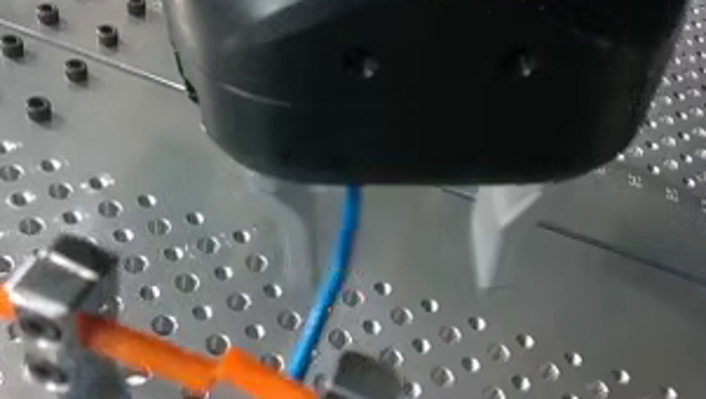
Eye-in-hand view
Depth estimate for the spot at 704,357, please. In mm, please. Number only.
303
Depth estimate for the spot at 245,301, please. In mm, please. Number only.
269
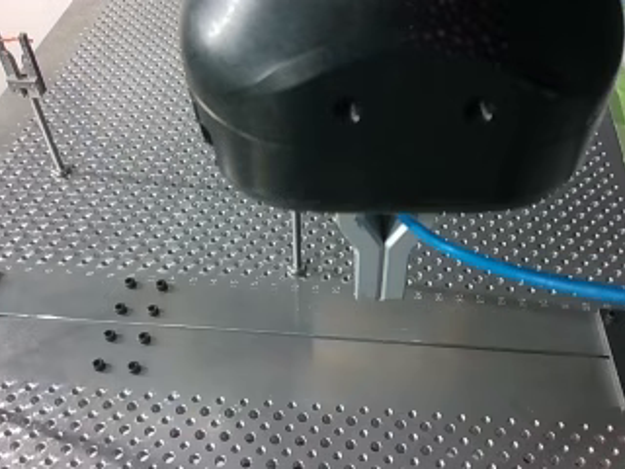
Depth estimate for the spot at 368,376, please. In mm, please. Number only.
513
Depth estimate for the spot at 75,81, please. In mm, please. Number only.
817
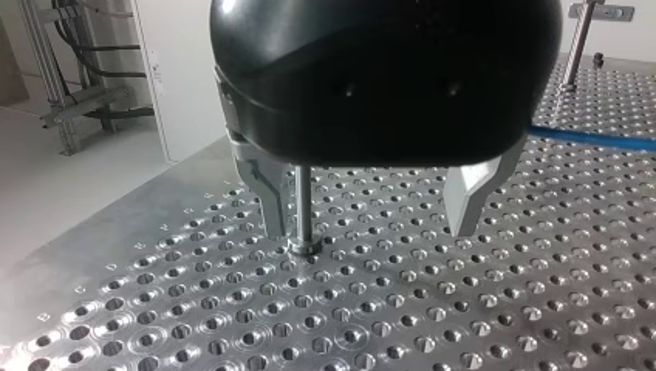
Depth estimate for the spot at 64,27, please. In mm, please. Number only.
1725
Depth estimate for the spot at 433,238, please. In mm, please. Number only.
275
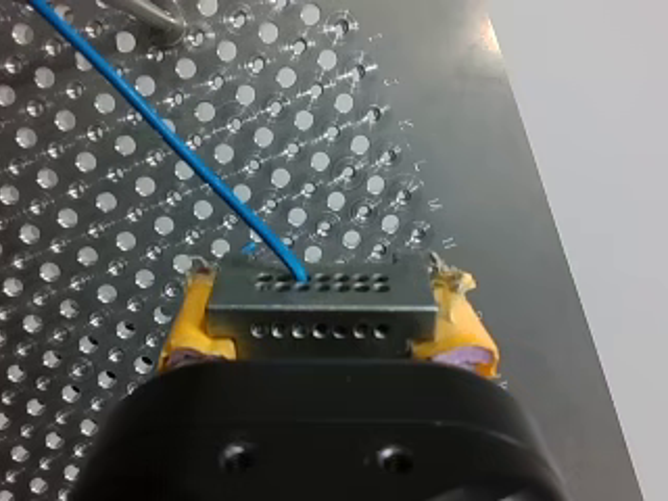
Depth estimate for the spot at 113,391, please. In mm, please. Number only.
343
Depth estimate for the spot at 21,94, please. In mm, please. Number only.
312
